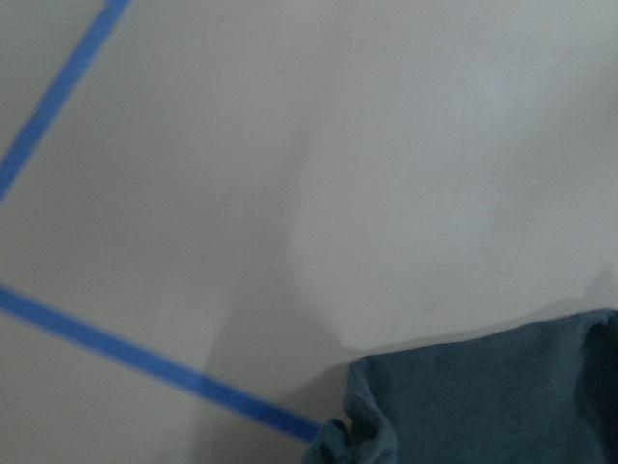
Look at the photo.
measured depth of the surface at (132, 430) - 209 millimeters
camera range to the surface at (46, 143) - 215 millimeters
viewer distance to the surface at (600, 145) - 282 millimeters
